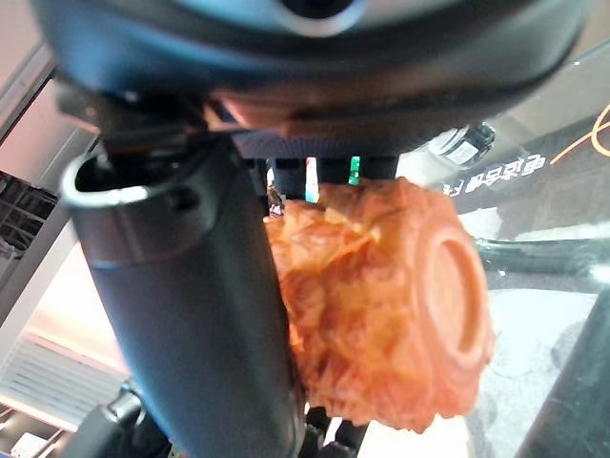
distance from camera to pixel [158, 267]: 0.049 m.
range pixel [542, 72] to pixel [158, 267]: 0.075 m.
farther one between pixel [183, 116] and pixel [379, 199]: Pixel [379, 199].
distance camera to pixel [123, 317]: 0.053 m.
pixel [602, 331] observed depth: 0.198 m.
